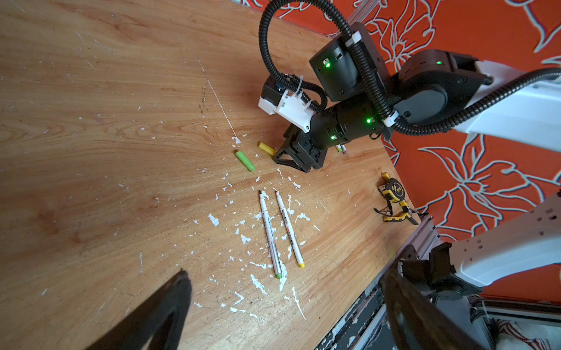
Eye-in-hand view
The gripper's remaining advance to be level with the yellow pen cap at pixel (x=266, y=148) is 30.2 cm.
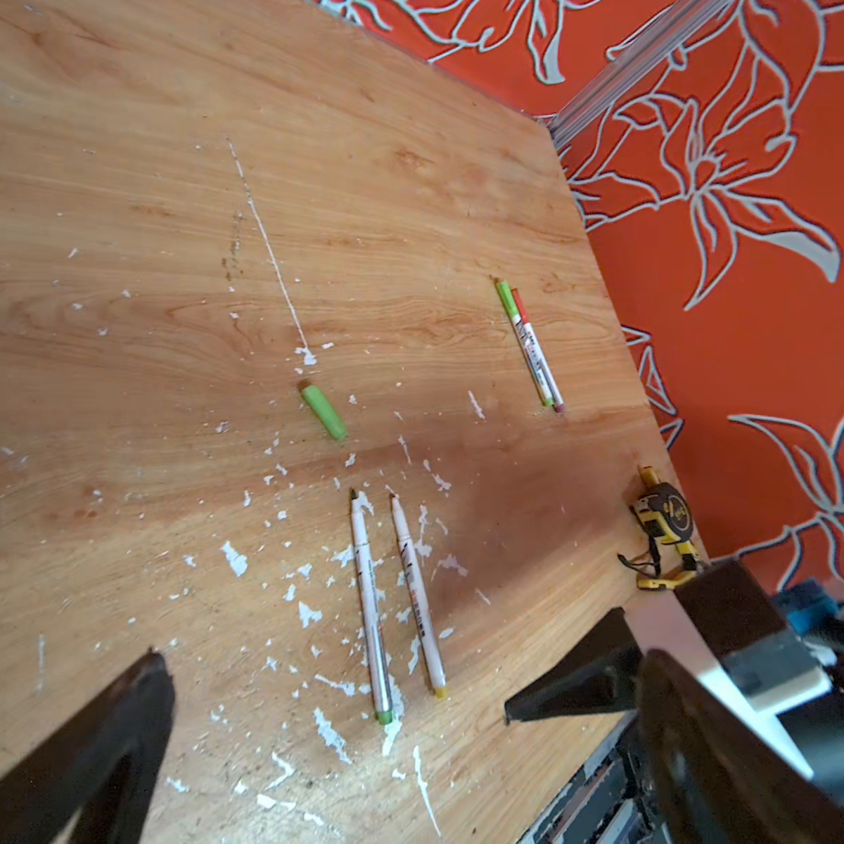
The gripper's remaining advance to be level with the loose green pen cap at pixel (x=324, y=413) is 23.6 cm.
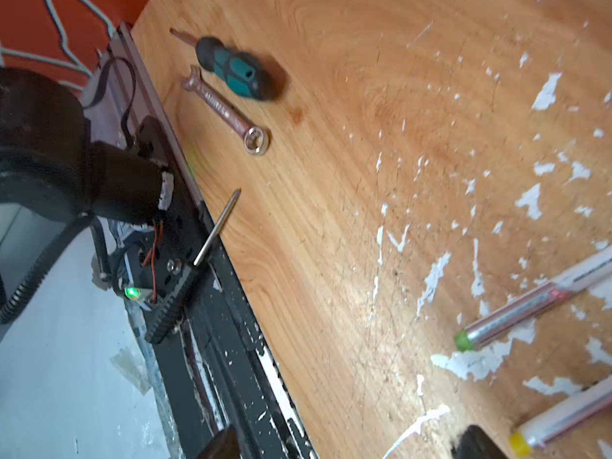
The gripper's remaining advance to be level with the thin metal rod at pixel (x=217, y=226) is 20.7 cm.
